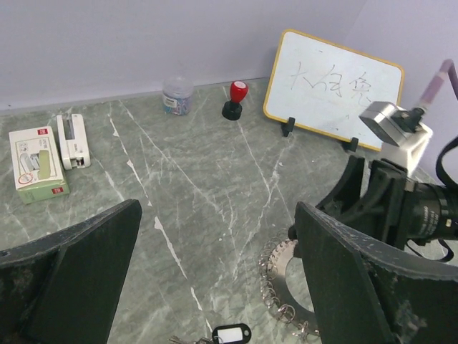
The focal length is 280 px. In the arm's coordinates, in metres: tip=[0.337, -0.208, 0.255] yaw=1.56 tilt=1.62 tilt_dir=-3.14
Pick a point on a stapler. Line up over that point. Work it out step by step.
Stapler: at (74, 146)
Spot straight below the gripper: (180, 328)
Error right in the picture ≈ -0.193 m
Error up in the picture ≈ 0.223 m
Picture right, in the arm's axes = (cos(yaw), sin(yaw)) = (cos(1.56), sin(1.56)) = (0.011, 1.000)
Picture up, in the arm's axes = (-sin(yaw), cos(yaw)) = (-1.000, 0.011)
Move = error right × picture right + error up × picture up = -0.193 × (0.011, 1.000) + 0.223 × (-1.000, 0.011) = (-0.225, -0.191) m
Target = tip + move = (0.337, -0.208) + (-0.225, -0.191) = (0.112, -0.399) m
Distance to move = √((-0.225)² + (-0.191)²) = 0.295 m
Lined up already (within 0.02 m)? 0.295 ≥ 0.02, so no
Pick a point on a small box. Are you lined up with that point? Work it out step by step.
Small box: at (40, 180)
Spot straight below the gripper: (180, 328)
Error right in the picture ≈ -0.206 m
Error up in the picture ≈ 0.146 m
Picture right, in the arm's axes = (cos(yaw), sin(yaw)) = (cos(1.56), sin(1.56)) = (0.011, 1.000)
Picture up, in the arm's axes = (-sin(yaw), cos(yaw)) = (-1.000, 0.011)
Move = error right × picture right + error up × picture up = -0.206 × (0.011, 1.000) + 0.146 × (-1.000, 0.011) = (-0.148, -0.204) m
Target = tip + move = (0.337, -0.208) + (-0.148, -0.204) = (0.189, -0.412) m
Distance to move = √((-0.148)² + (-0.204)²) = 0.252 m
Lined up (within 0.02 m)? 0.252 ≥ 0.02, so no
